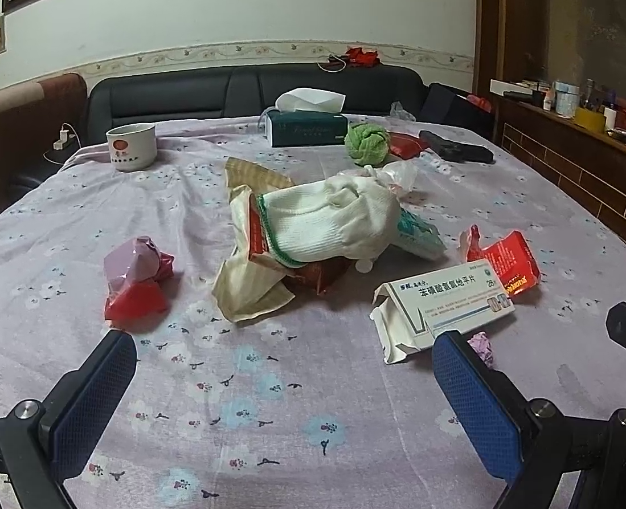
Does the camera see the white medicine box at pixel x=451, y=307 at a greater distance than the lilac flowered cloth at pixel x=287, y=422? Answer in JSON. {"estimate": true}
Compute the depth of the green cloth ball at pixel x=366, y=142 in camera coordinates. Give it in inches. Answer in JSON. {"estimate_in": 20.8}
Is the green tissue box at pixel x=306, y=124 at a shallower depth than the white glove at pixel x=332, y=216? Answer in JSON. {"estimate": false}
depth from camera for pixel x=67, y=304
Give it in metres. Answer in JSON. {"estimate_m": 0.236}
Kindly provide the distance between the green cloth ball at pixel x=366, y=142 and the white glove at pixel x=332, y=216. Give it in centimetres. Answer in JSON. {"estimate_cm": 33.5}
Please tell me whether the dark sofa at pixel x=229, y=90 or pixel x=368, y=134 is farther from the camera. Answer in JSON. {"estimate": "dark sofa at pixel x=229, y=90"}
